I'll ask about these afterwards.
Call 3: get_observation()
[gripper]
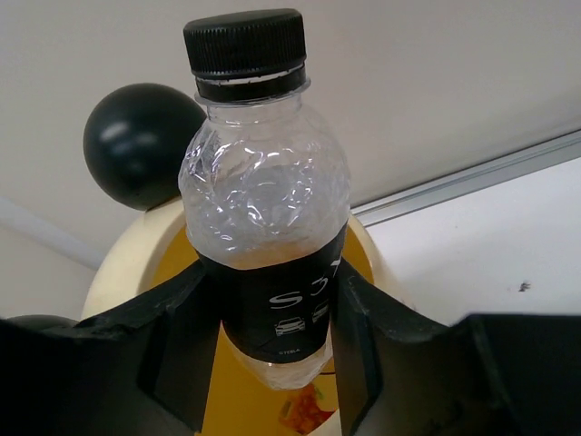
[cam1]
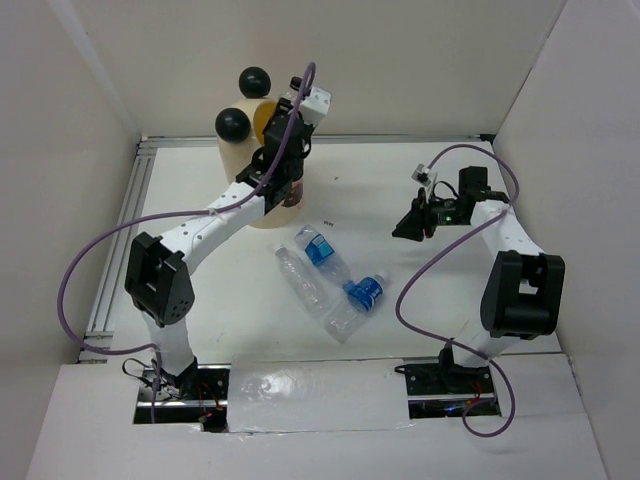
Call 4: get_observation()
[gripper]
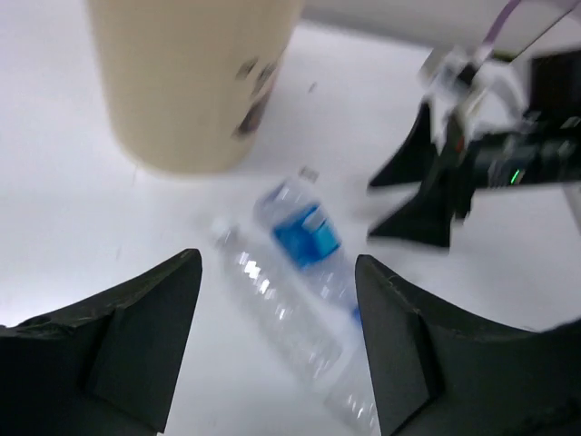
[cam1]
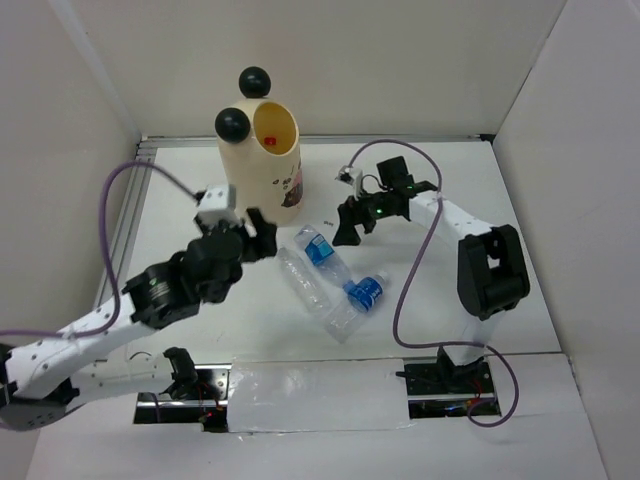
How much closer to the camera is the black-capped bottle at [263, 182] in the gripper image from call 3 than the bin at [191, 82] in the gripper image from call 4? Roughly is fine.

8 in.

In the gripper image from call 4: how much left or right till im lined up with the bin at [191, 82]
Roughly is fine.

Left by 3 in.

